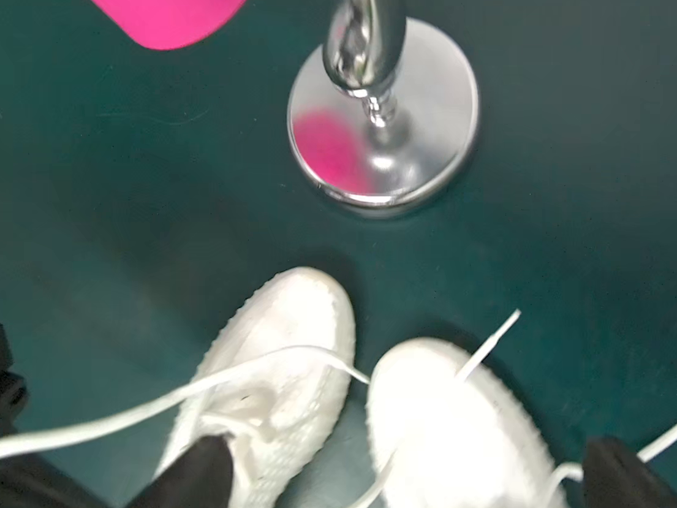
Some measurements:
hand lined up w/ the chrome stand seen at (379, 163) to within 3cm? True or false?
true
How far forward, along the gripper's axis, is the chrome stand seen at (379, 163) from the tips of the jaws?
22.3cm
